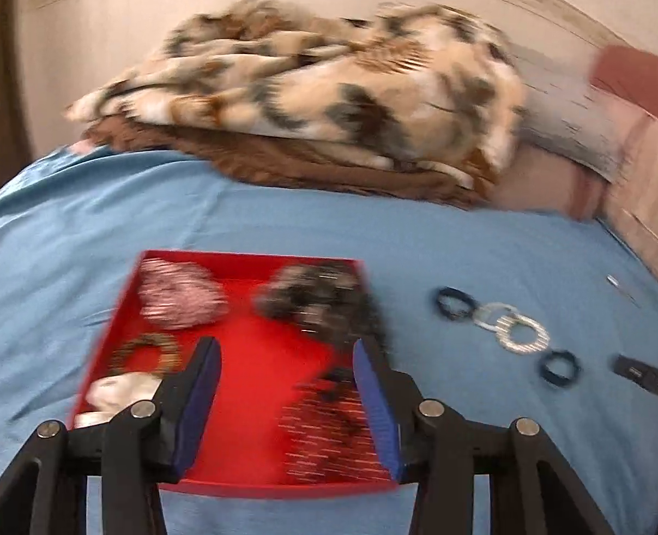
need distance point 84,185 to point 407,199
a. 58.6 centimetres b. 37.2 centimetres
a
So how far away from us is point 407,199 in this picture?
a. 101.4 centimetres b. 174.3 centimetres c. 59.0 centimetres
c
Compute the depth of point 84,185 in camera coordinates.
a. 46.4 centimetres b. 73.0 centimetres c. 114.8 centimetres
a
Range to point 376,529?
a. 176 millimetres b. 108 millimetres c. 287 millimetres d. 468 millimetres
a
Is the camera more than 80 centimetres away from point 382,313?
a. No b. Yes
a
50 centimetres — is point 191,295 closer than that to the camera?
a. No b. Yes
b
